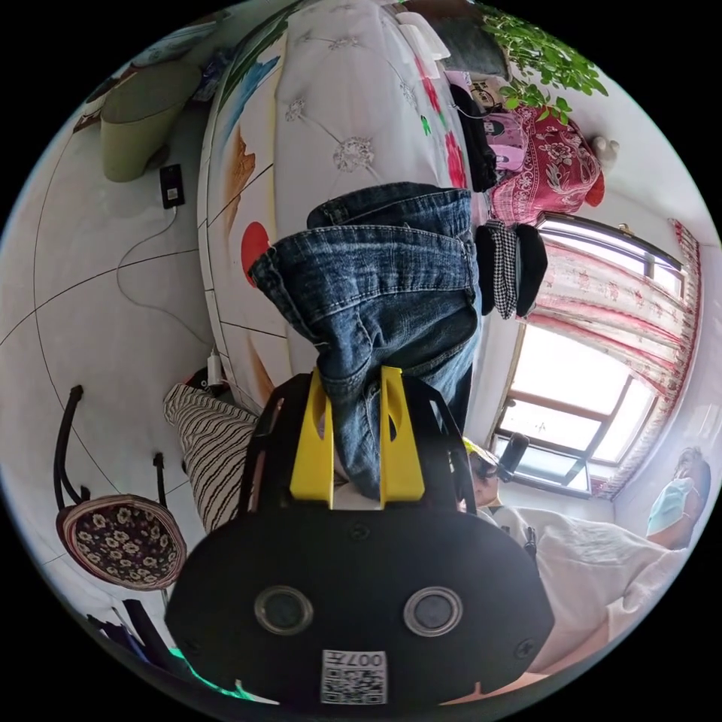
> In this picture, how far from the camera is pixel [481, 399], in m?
2.432 m
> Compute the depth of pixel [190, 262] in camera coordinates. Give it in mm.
583 mm
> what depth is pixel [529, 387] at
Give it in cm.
217.0 cm
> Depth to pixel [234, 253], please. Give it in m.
0.300 m
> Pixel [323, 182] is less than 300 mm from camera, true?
yes
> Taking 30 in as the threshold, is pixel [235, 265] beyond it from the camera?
no
